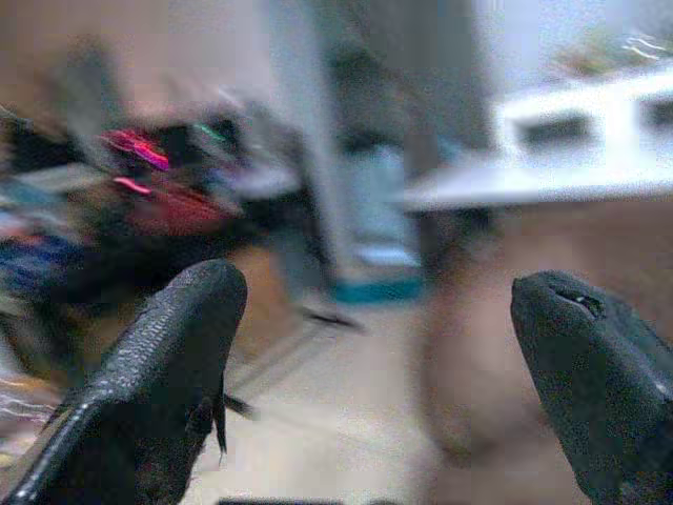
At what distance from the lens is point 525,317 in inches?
3.71

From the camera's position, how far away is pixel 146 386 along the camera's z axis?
6.0 cm

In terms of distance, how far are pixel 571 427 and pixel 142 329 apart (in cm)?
7.8

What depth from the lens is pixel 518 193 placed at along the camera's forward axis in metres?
0.956

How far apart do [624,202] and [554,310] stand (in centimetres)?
87.1

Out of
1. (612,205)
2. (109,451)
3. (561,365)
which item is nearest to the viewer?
(109,451)

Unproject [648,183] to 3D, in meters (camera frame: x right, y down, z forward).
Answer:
(0.618, -0.139, 0.843)

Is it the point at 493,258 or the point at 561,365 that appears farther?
the point at 493,258

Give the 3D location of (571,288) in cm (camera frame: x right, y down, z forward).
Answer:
(4.5, 0.7, 8.2)

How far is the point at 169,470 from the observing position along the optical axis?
0.215 ft

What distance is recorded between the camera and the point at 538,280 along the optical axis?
9.1cm

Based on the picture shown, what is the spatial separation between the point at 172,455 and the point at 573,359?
2.76 inches

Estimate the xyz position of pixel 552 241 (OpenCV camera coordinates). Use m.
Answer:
(0.401, -0.022, 0.795)

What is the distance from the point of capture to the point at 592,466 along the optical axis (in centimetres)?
7.3

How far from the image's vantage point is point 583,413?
0.075 meters

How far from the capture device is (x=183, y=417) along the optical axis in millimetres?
68

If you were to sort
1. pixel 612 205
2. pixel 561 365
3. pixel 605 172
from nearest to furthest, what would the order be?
1. pixel 561 365
2. pixel 612 205
3. pixel 605 172

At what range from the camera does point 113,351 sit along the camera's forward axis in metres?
0.064

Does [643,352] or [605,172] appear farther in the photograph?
[605,172]

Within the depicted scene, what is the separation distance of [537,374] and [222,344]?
0.067m

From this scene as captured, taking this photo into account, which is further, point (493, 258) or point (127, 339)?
point (493, 258)
